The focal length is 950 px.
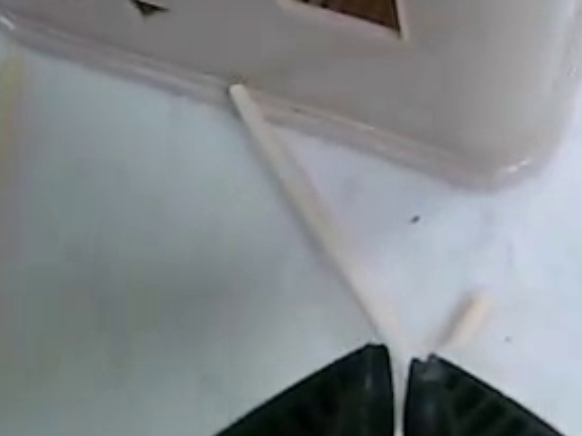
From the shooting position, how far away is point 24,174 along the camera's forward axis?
239mm

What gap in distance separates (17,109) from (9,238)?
0.033 meters

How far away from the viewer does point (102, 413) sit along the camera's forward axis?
21.5 centimetres

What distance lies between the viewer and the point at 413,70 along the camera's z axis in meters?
0.179

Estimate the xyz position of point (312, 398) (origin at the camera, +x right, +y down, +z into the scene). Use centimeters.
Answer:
(0.3, 2.4, 12.8)

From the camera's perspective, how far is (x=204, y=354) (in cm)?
21.5

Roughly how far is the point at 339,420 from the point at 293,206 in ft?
0.342

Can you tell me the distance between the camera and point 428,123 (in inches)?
7.94

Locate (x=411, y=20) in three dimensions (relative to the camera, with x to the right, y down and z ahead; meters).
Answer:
(0.020, -0.033, 0.160)

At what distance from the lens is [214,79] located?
228 mm

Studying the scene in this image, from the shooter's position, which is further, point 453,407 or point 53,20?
point 53,20

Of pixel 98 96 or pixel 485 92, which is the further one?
pixel 98 96

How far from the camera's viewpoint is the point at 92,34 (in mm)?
233

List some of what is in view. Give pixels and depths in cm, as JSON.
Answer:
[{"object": "wooden chopstick", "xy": [301, 206], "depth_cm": 22.2}, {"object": "basket", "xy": [477, 30], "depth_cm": 15.7}]

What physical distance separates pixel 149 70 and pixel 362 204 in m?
0.060

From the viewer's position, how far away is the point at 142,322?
22.0 centimetres

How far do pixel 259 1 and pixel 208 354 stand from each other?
0.259ft

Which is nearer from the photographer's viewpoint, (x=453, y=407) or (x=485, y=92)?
(x=453, y=407)
